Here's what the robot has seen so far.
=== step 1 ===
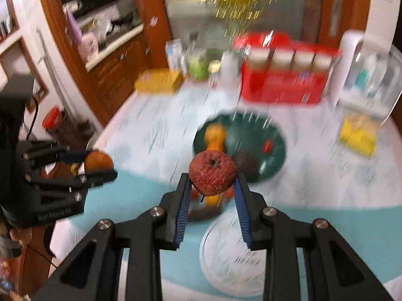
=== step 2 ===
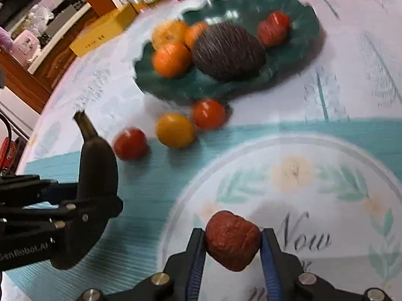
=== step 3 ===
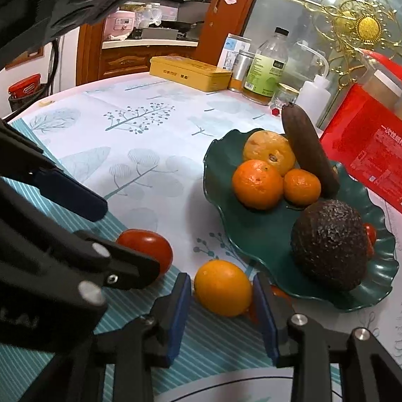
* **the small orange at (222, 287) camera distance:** 11.1 cm
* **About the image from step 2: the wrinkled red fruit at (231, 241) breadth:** 2.8 cm
